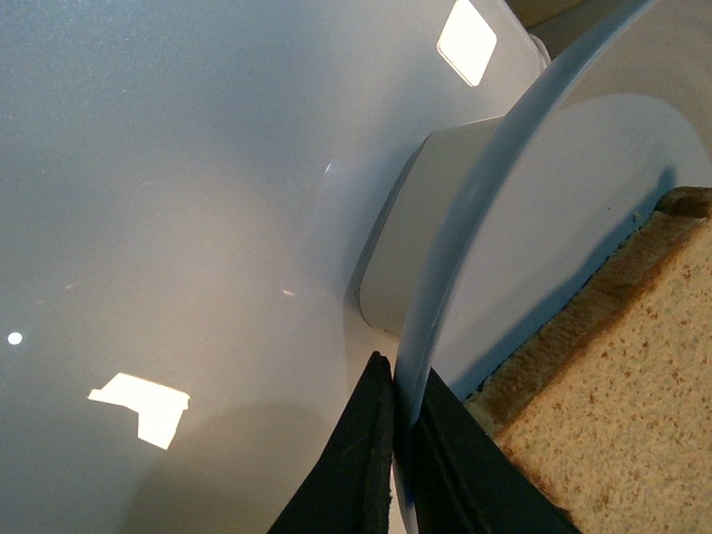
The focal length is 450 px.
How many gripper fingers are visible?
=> Two
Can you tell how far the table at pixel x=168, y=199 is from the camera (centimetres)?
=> 36 cm.
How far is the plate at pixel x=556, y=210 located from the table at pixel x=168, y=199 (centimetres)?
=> 32 cm.
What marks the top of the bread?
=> Small brown speckles
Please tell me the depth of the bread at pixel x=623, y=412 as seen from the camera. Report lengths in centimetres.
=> 13 cm.
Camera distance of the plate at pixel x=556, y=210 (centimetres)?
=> 12 cm.
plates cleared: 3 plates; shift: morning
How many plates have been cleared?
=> 3 plates
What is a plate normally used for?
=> Serving food
